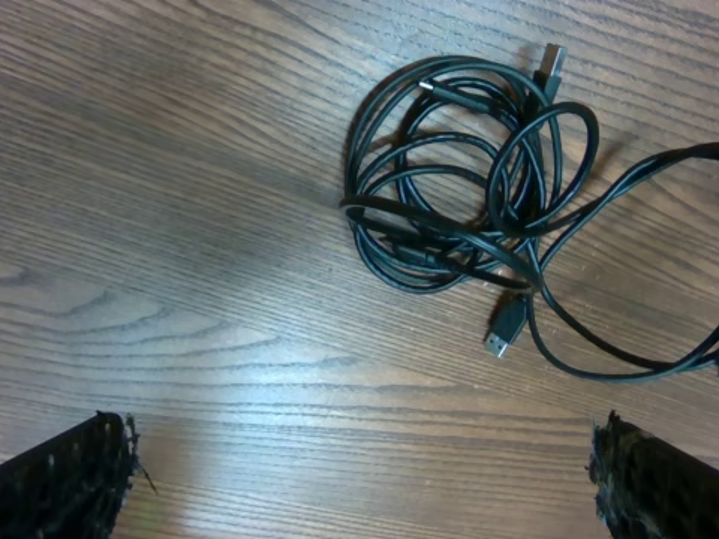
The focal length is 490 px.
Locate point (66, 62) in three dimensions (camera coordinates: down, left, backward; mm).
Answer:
(-93, 131, -219)

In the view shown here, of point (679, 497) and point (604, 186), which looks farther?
point (604, 186)

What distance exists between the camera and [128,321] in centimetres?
26.8

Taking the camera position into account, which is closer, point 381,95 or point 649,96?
point 381,95

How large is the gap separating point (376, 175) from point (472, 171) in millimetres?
52

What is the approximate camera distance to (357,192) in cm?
25.3

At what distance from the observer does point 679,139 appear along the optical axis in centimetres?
27.1

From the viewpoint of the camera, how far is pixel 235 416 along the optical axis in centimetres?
30.1

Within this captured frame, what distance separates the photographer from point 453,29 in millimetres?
234

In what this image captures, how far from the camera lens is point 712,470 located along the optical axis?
7.1cm

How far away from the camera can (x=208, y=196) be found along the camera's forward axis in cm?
24.9

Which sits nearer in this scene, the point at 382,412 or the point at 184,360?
the point at 184,360

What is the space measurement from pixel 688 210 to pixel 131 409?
355 mm

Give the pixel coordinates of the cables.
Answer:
[466, 178]

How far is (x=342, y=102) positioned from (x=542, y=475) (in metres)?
0.30

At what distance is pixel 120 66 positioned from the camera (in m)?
0.22

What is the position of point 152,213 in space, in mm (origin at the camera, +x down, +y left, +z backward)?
(-29, 105, -249)

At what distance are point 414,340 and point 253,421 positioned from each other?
0.11m
